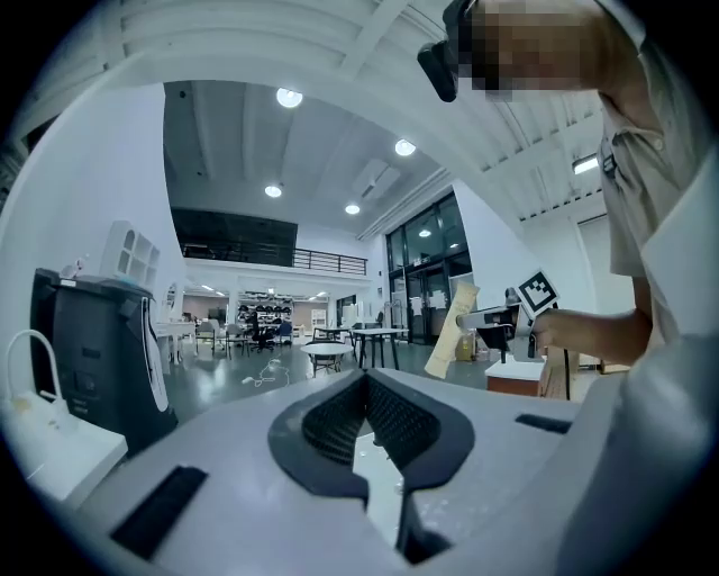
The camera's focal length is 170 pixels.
(1) For point (346, 233) and point (334, 163), whose distance to the camera is larger?
Solution: point (346, 233)
(2) What is the distance between the camera and point (225, 258)?
Solution: 5.52 m
(3) Work out how far point (412, 174) is from the camera's viewpoint.
Solution: 5.27 m
(4) I'm trying to figure out if point (435, 308) or point (463, 206) is closer to the camera. Which?
Solution: point (463, 206)
(5) quick q: point (347, 133) under 1.7 m from the cam? (Y/N)
Solution: N
